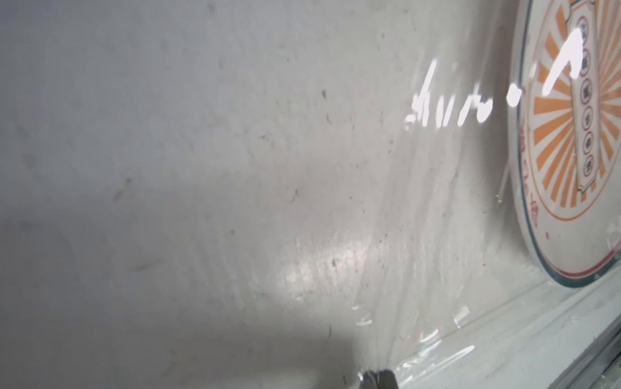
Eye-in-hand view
Input: Give me the direct distance from the spot at (463, 69) to the spot at (459, 248). Report lengths in cm. No need to be exact.
Output: Approximately 6 centimeters.
Input: Give me the depth of the spot at (463, 69). Report lengths in cm. No need to be exact.
Output: Approximately 9 centimeters.
Input: Of the wrap at (437, 232) and the spot at (489, 363), is the latter farther from the camera? Write 1 for yes and 0 for no.
Output: 1
Input: How far is the spot at (272, 312) from me, looking through this camera? Report lengths in cm. No need to be exact.
Output: Approximately 8 centimeters.
